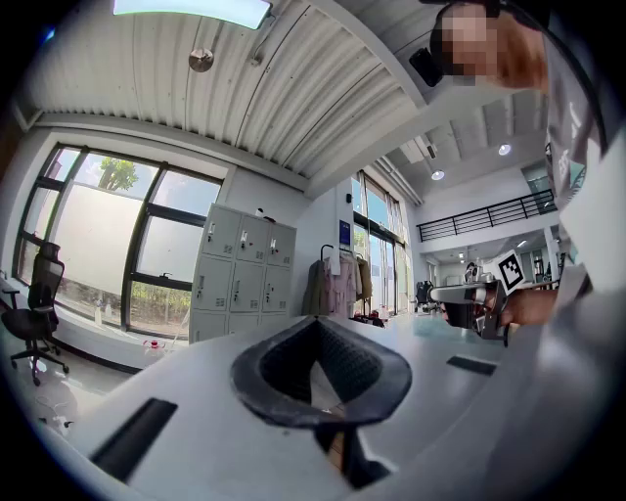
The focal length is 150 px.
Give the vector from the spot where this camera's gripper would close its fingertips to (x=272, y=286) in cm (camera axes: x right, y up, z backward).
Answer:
(-40.8, -31.0, -125.0)

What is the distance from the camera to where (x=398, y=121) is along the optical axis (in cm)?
111.0

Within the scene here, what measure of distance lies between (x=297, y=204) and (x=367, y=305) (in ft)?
8.62

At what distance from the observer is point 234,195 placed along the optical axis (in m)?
1.69

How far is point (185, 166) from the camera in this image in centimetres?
152.4

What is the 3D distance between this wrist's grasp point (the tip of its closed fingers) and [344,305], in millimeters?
2103

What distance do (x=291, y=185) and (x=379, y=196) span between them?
355.0 centimetres

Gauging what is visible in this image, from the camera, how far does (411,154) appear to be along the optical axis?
3.77 meters

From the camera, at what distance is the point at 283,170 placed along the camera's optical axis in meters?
2.04

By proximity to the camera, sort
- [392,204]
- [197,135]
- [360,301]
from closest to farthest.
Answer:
[197,135]
[360,301]
[392,204]

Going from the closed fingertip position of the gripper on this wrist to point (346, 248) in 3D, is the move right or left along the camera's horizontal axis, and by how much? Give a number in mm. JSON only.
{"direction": "right", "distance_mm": 588}

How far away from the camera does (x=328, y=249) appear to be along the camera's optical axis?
85.90 inches

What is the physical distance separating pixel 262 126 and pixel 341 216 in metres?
1.95

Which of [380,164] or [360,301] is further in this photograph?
[380,164]

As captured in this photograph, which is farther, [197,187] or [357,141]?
[197,187]

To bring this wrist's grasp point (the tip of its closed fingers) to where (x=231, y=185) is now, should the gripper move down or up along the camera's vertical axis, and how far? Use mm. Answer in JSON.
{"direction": "up", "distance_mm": 868}

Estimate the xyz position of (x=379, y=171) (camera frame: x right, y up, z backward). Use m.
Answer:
(2.049, 2.431, -4.160)

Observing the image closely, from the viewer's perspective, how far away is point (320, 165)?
203.5cm

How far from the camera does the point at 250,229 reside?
4.318 feet

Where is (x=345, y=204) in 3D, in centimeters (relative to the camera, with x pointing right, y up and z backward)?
(64.0, 90.3, -290.0)

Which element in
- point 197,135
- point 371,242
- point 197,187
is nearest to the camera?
point 197,135

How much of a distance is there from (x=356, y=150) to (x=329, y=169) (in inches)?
18.68

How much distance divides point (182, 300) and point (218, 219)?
1199 millimetres

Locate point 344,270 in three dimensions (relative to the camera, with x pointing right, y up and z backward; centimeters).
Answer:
(45.1, -32.9, -214.2)

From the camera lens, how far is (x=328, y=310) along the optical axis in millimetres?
2006

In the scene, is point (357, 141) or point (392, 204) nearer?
point (357, 141)

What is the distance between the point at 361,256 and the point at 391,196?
3.97 m
